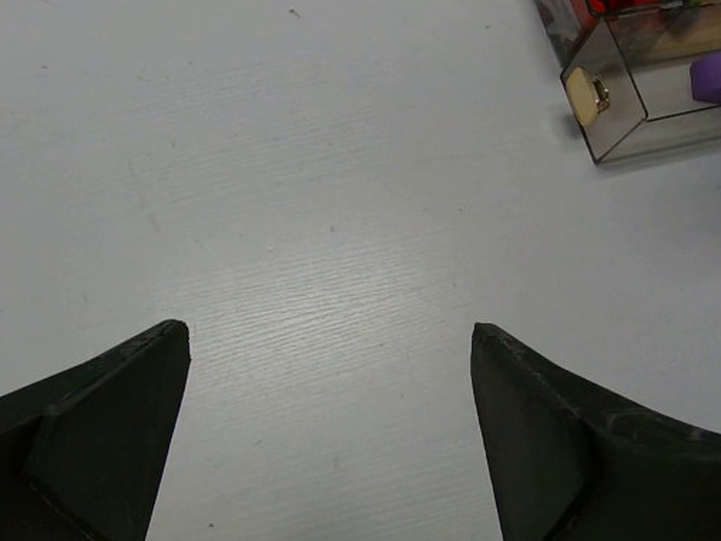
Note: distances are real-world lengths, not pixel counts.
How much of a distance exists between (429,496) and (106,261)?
254mm

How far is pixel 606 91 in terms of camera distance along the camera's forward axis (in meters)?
0.380

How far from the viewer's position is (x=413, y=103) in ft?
1.363

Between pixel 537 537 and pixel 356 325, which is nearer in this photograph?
pixel 537 537

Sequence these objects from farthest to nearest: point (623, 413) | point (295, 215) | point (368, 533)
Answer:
point (295, 215) > point (368, 533) > point (623, 413)

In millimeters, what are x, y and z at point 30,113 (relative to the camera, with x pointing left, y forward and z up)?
(232, 385, 111)

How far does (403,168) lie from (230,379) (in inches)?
7.38

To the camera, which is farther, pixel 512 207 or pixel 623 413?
pixel 512 207

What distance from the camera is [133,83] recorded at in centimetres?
39.9

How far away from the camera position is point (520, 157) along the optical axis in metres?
0.411

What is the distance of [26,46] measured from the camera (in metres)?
0.400

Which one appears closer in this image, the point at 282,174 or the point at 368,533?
the point at 368,533

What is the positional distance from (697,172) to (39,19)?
50.5 cm

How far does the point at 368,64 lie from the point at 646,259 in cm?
24.6

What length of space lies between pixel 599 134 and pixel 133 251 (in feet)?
1.093

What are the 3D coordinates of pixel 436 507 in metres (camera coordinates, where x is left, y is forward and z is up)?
(-0.046, 0.339, -0.144)

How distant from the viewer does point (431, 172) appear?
1.316 ft

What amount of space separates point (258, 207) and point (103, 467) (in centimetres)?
29.5

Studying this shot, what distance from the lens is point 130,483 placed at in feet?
0.361

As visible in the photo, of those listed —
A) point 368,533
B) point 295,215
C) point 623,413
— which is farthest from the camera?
point 295,215

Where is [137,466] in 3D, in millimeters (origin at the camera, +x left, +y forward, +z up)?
(46, 113, -40)

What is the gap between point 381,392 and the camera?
0.355 meters

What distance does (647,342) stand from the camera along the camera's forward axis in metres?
0.381
